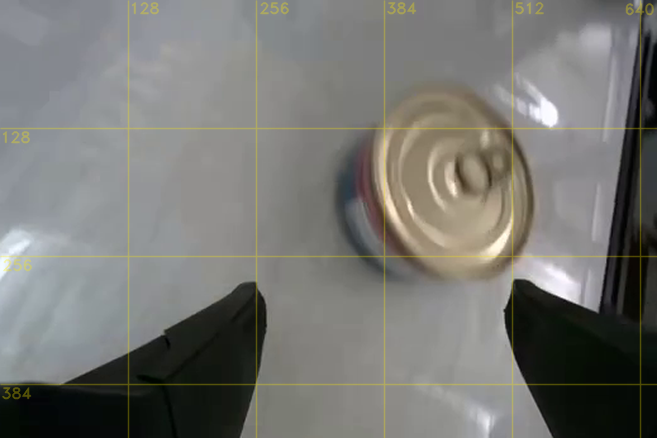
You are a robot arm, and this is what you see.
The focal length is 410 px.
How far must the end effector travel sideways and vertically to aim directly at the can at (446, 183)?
right by 1.2 in and up by 0.6 in

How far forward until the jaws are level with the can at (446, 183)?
about 2.8 in

